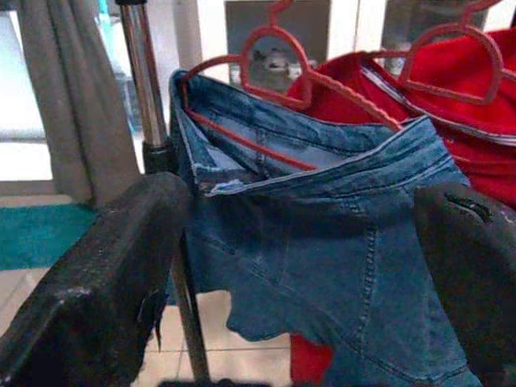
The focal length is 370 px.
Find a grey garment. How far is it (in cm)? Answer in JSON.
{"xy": [95, 167], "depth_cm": 124.4}
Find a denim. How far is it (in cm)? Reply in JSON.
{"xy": [315, 253], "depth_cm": 36.3}
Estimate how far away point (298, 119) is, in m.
0.38
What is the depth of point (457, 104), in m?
0.41
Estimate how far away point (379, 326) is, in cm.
32.8
